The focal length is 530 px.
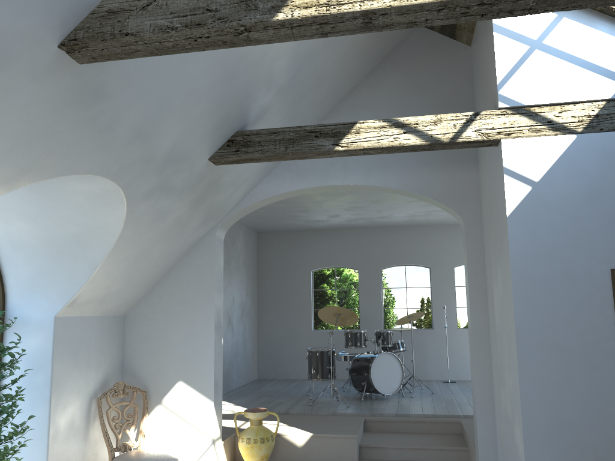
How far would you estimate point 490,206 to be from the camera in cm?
465

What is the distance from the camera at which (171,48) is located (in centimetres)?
259

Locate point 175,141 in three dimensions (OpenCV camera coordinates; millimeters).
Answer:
(-970, -656, 3919)

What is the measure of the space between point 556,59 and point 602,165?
884mm

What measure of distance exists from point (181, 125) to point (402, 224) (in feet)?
23.0

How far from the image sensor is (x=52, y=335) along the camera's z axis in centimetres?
460

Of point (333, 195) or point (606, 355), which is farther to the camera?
point (333, 195)

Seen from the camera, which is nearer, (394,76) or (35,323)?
(35,323)

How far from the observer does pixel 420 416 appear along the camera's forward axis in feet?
22.1

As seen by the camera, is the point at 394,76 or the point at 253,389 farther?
the point at 253,389

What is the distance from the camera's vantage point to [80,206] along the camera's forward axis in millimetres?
4139

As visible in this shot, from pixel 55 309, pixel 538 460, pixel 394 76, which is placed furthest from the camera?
pixel 394 76

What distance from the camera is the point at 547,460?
3664mm

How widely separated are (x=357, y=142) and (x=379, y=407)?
4.37 metres

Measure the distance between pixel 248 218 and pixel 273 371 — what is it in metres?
3.24

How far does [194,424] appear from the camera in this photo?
545 centimetres

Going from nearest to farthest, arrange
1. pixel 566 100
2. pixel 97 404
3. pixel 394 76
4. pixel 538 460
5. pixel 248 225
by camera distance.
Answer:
pixel 538 460 → pixel 566 100 → pixel 97 404 → pixel 394 76 → pixel 248 225

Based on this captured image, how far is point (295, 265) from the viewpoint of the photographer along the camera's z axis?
10772mm

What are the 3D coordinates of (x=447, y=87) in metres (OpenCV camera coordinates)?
(1.44, -1.46, 5.47)

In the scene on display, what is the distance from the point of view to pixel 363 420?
21.7 feet

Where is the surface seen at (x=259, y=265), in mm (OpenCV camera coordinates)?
(-991, 708, 10916)

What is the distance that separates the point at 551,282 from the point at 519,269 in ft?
0.76

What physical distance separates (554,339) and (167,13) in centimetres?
325
